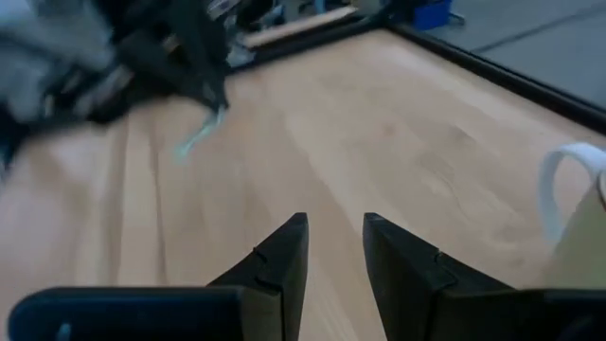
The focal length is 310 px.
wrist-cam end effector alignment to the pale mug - right 0.146 m, then down 0.055 m
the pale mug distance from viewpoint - 0.175 m
